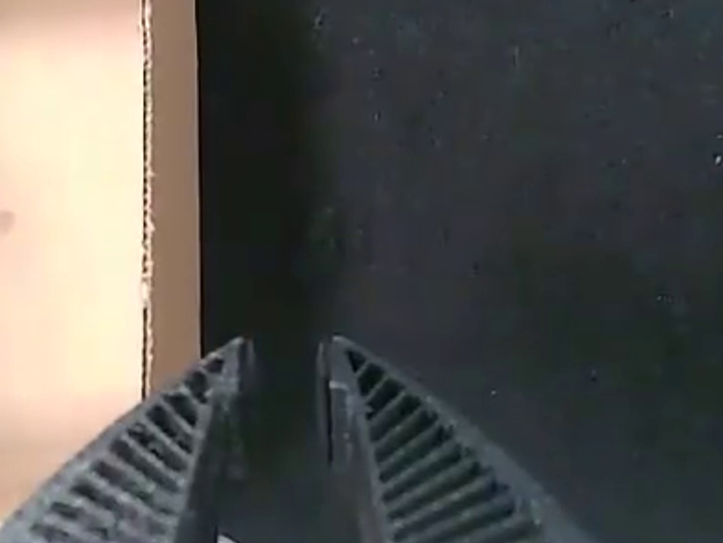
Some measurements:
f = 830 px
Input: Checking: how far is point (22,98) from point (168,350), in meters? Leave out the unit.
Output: 0.090
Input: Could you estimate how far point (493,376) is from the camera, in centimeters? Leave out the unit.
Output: 19.5
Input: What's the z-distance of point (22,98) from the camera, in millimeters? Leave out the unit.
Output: 210
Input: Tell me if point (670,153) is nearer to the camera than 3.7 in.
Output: no
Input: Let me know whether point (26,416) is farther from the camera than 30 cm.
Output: no
